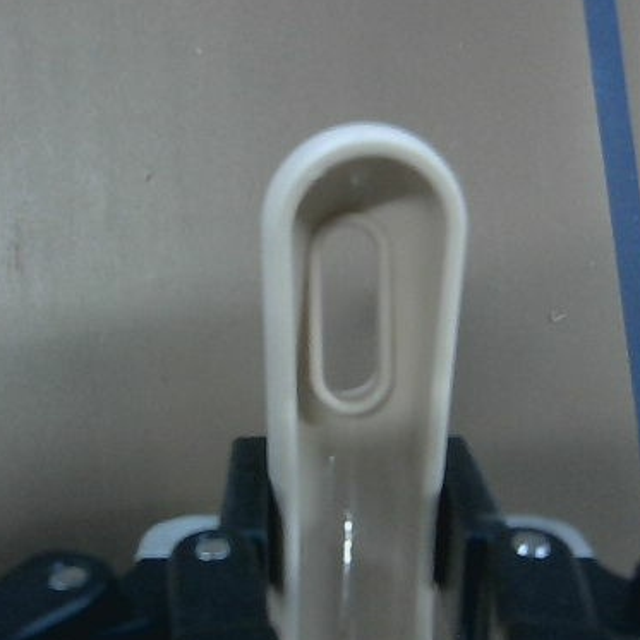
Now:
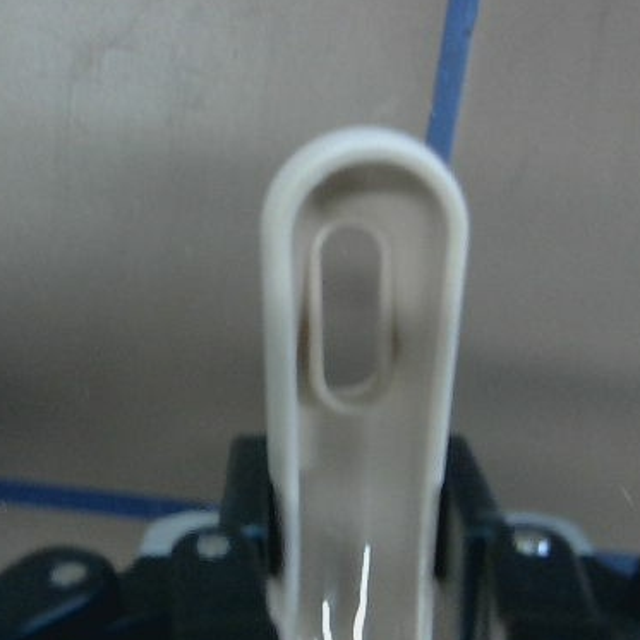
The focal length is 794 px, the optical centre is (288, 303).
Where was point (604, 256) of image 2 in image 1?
[51, 344]
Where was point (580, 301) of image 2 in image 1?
[38, 408]
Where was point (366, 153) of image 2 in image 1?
moved
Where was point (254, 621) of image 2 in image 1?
on the gripper
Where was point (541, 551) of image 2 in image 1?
on the gripper
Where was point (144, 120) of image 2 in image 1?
out of view
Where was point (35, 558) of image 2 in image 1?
on the gripper
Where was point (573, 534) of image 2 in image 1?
on the gripper
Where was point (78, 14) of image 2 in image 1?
out of view
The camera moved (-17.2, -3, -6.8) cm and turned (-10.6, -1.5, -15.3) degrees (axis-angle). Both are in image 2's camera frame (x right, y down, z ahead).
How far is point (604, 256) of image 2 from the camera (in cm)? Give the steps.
In image 1: (51, 344)
Lens distortion: small
With the camera's turn undone = (51, 344) rotated by (10.6, 1.5, 15.3) degrees = (87, 136)
Shift in x = 87 - 604 = -517 px
Pixels from centre = 87 - 288 = -201 px
Depth = (focal length · move right - pixels from centre · move ahead) / shift = (794 · (-17.2) - (-201) · (-6.8)) / (-517) = (-13656.8 - 1366.8) / (-517) = -15023.6 / (-517) = 29.1 cm
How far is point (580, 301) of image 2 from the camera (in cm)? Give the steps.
In image 1: (38, 408)
Lens distortion: small
With the camera's turn undone = (38, 408) rotated by (10.6, 1.5, 15.3) degrees = (61, 196)
Shift in x = 61 - 580 = -519 px
Pixels from centre = 61 - 288 = -227 px
Depth = (focal length · move right - pixels from centre · move ahead) / shift = (794 · (-17.2) - (-227) · (-6.8)) / (-519) = (-13656.8 - 1543.6) / (-519) = -15200.4 / (-519) = 29.3 cm
